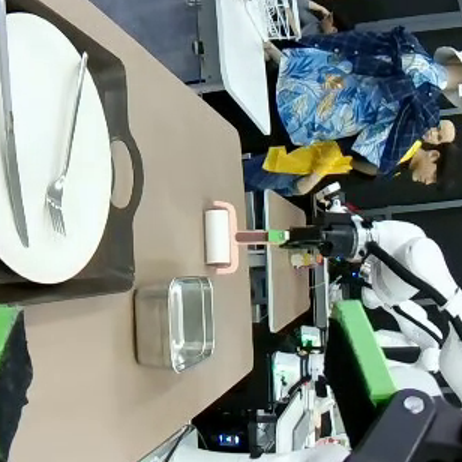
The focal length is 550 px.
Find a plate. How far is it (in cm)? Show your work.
Location: (44, 59)
Edge pixels: (19, 14), (45, 282)
Size in pixels = sqrt((45 - 19)^2 + (282 - 14)^2) = 269 px
Real size: about 24.8 cm
Distance = focal length * real size / size in pixels = 550 * 24.8 / 269 = 50.7 cm
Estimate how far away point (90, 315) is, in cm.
58.9
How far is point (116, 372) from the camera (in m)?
0.626
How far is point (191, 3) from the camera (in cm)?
336.3
